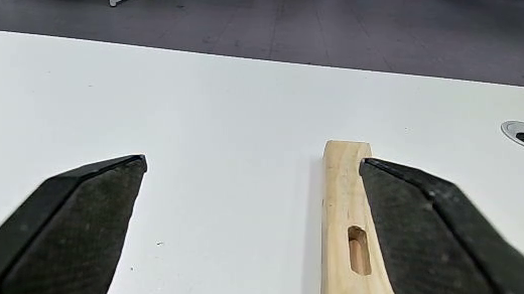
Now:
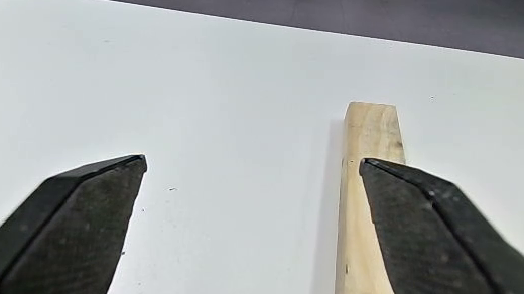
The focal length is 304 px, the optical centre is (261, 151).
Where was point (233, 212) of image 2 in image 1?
[220, 264]
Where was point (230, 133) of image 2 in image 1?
[215, 178]
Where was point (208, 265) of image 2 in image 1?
out of view
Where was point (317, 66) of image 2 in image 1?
[297, 102]
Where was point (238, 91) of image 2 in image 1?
[221, 132]
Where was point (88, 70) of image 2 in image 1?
[72, 119]
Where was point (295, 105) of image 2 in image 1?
[277, 144]
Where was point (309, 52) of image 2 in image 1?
[289, 87]
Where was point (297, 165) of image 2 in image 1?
[281, 208]
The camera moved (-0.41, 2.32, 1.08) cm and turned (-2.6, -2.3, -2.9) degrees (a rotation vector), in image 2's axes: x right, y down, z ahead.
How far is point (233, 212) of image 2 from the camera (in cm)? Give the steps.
Match in image 1: (220, 264)
Lens distortion: small
Corrected for the turn = (220, 264) rotated by (2.6, 2.3, 2.9) degrees = (228, 246)
Disparity in y = 246 − 212 = 34 px
Pixels from centre = 246 − 151 = 95 px
Depth = (focal length × move down − pixels from centre × move ahead) / disparity = (304 × 2.32 − 95 × 1.08) / 34 = (705.28 − 102.6) / 34 = 602.68 / 34 = 17.7 cm
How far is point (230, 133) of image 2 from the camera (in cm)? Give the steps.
Match in image 1: (215, 178)
Lens distortion: small
Corrected for the turn = (215, 178) rotated by (2.6, 2.3, 2.9) degrees = (227, 162)
Disparity in y = 162 − 133 = 29 px
Pixels from centre = 162 − 151 = 11 px
Depth = (focal length × move down − pixels from centre × move ahead) / disparity = (304 × 2.32 − 11 × 1.08) / 29 = (705.28 − 11.88) / 29 = 693.4 / 29 = 23.9 cm
